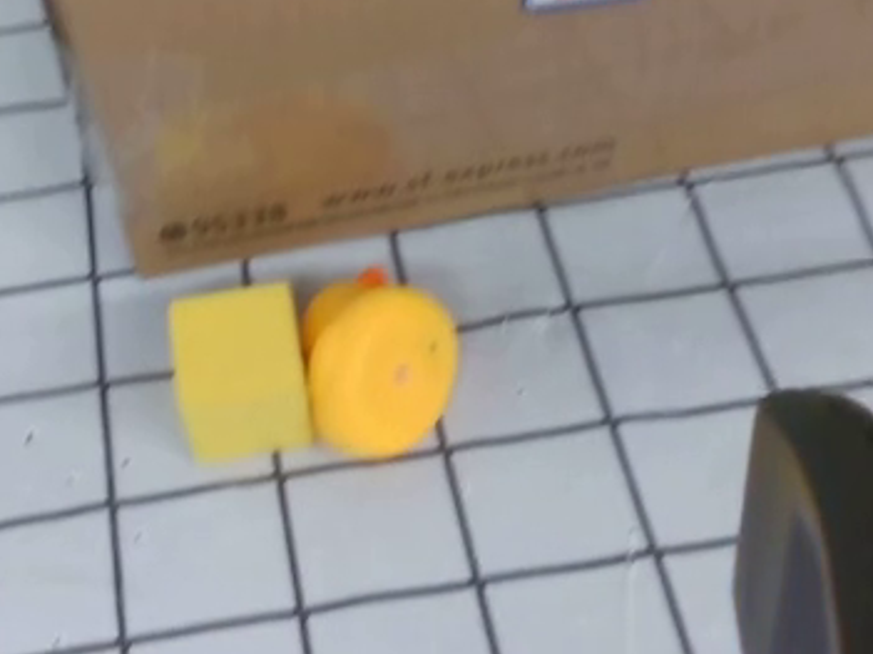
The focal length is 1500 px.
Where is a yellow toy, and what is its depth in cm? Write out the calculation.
Pixel: (369, 379)
Edges: (176, 370), (457, 361)
Apparent span = √((457 − 176)² + (370 − 361)²) = 281 px
Actual span ≈ 8.0 cm
Distance from the camera = focal length × actual span / apparent span = 1500 × 8.0 / 281 = 42.7 cm
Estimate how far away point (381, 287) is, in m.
0.425
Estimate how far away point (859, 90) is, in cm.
47.1
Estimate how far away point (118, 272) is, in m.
0.486
